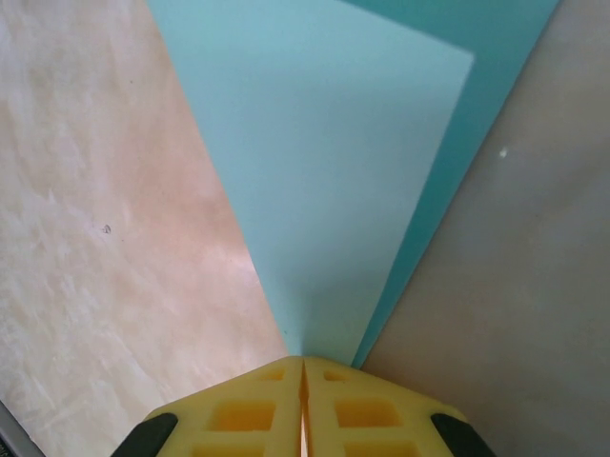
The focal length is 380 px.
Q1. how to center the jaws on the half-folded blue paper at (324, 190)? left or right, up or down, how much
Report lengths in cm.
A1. 0.3 to the right, 4.6 up

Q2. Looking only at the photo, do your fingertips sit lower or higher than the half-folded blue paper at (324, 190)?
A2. lower

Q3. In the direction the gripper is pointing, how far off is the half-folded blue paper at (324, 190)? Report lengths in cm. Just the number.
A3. 0.6

